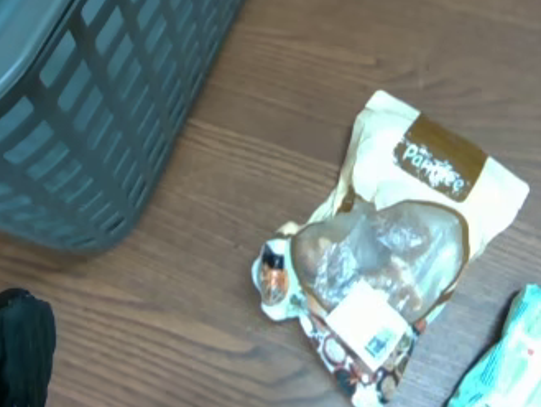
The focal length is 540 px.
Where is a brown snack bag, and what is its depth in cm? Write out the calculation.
Location: (357, 271)
Edges: (319, 208), (446, 300)
Span in the image = √((446 - 319)² + (300 - 208)²) = 157 px
Actual span ≈ 12.0 cm
Distance from the camera = focal length · actual span / span in the image = 540 · 12.0 / 157 = 41.3 cm
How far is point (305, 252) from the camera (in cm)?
39.5
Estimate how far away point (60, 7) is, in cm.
21.5
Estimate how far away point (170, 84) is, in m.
0.380
